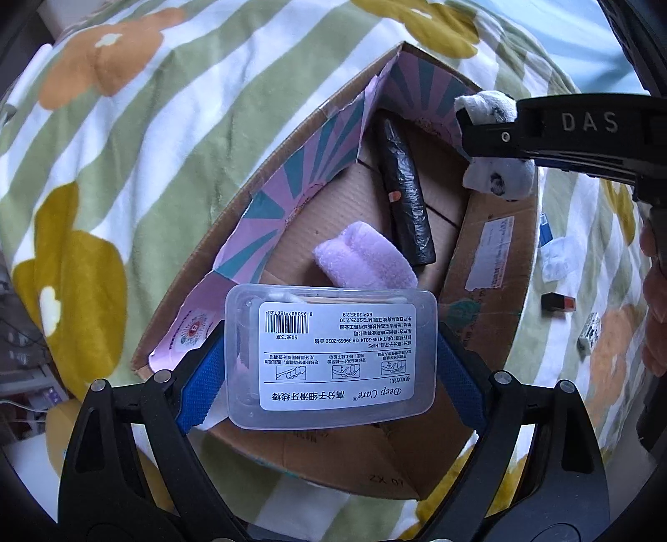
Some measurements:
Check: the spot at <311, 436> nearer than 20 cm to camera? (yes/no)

yes

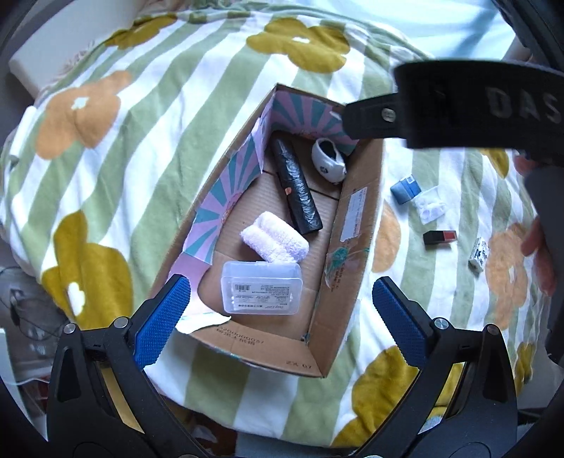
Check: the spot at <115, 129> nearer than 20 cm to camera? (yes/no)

no

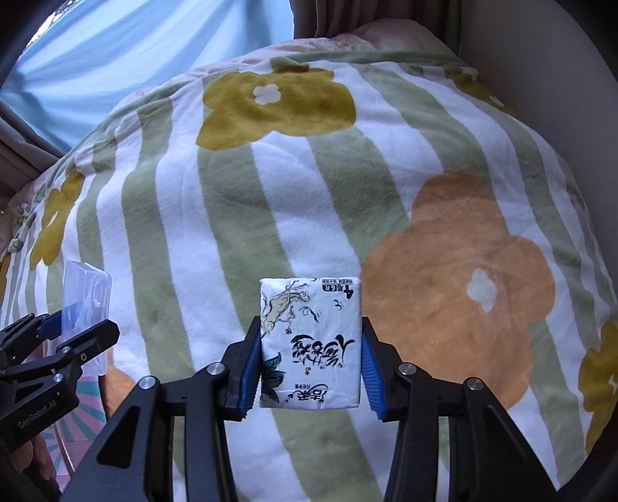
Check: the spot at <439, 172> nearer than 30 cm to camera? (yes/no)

yes

